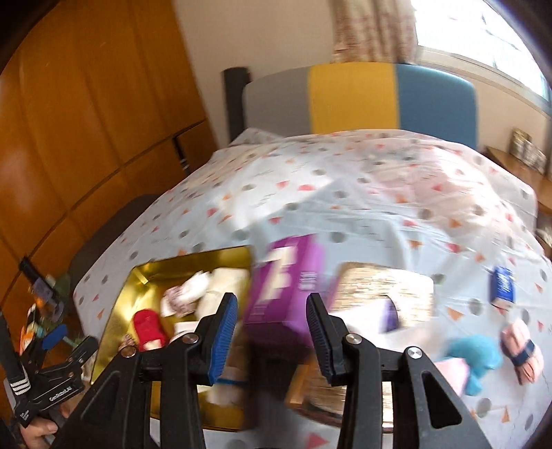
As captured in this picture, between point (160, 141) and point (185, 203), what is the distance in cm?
78.6

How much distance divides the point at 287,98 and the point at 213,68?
2.377 feet

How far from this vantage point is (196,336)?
0.08 metres

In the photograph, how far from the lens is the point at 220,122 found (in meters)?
1.36

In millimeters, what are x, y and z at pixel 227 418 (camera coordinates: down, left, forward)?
(222, 55, 192)

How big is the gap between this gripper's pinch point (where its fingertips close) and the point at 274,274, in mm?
65

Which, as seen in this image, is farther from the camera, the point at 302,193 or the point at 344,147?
the point at 344,147

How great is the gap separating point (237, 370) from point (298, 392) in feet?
0.29

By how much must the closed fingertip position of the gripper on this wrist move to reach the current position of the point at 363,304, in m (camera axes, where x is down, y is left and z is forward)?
(0.023, -0.085, 0.049)

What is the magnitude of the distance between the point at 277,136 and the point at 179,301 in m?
0.87

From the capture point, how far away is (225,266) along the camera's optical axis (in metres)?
0.37

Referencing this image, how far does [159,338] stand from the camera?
0.911 feet

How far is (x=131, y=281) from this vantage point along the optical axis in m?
0.37

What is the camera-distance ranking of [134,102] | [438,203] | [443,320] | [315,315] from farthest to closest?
[134,102] → [438,203] → [443,320] → [315,315]

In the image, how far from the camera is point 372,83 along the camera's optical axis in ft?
1.98

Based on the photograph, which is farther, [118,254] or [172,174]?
[172,174]

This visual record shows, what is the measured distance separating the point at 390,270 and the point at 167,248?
48.7 cm

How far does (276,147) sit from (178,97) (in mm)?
917

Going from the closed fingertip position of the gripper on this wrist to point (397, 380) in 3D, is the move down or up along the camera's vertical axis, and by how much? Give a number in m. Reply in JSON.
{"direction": "down", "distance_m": 0.022}

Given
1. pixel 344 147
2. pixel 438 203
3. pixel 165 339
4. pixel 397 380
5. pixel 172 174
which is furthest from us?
pixel 172 174

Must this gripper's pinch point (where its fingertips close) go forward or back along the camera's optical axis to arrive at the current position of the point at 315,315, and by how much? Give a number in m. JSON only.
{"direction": "back", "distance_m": 0.024}

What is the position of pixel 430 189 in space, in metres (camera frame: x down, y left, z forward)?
(-0.127, -0.392, 0.403)

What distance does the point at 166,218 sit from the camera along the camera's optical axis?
59.2 cm

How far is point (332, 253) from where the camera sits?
366mm

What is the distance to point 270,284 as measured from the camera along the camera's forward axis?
0.19 m

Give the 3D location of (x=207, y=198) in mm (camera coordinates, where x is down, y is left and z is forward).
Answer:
(-125, 186, 591)

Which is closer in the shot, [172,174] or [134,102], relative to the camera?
[134,102]
